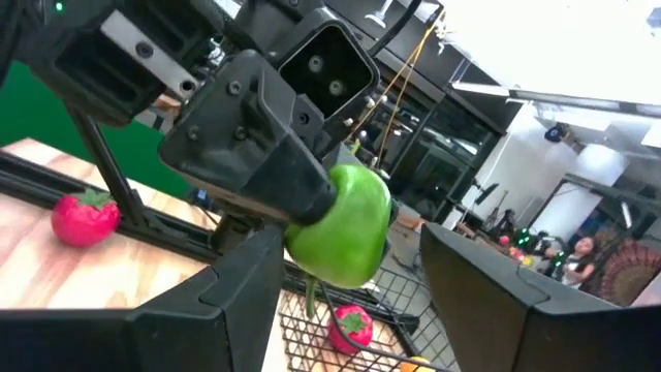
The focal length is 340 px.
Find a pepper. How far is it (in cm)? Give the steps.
Position in the image: (341, 233)
Edges: (314, 223), (377, 270)
Span in pixels = sqrt((377 - 314)^2 + (270 - 223)^2) = 79 px
Physical span: about 2.3 cm
Depth = focal length * physical span / span in pixels = 340 * 2.3 / 79 = 9.9 cm
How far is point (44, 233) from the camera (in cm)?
40.9
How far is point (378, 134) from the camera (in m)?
4.914
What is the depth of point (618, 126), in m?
3.802
